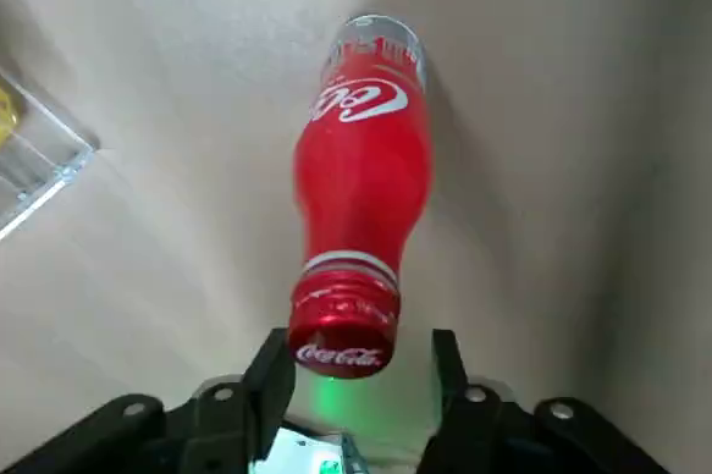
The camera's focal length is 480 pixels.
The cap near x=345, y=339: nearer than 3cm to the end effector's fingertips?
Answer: nope
